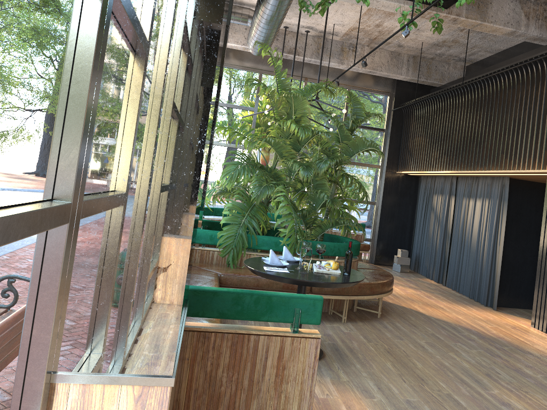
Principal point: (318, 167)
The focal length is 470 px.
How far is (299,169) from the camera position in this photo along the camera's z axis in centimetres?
565

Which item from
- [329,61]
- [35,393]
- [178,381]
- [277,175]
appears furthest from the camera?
[329,61]

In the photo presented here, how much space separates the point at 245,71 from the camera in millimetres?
9897

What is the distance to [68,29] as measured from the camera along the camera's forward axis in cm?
142

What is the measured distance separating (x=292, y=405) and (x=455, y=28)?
687 cm

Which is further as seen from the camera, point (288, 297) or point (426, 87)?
point (426, 87)

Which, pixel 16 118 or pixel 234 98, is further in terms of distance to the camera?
pixel 234 98

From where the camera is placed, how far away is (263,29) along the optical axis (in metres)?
6.39

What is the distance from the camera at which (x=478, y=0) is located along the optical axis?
6.38 m

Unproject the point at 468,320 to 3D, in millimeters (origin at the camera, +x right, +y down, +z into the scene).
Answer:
(1989, 2034, 6302)

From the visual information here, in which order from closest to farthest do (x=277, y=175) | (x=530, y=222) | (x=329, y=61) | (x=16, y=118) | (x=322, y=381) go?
(x=16, y=118), (x=322, y=381), (x=277, y=175), (x=530, y=222), (x=329, y=61)

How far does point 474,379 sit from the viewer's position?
13.6 ft

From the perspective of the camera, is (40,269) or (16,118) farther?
(40,269)

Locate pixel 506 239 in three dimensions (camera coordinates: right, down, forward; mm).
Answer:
(2946, 1146, 7451)

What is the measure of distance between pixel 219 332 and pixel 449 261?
261 inches

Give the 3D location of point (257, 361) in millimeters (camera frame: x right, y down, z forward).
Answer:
(-347, 1100, 2687)

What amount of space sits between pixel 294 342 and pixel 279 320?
0.15 m

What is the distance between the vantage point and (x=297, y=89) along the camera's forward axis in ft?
23.3

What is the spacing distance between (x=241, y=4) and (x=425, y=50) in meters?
3.68

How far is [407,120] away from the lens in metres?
10.2

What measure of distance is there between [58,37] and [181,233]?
720 millimetres

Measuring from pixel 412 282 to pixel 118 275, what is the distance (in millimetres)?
7605

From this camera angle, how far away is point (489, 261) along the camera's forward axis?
24.1 ft
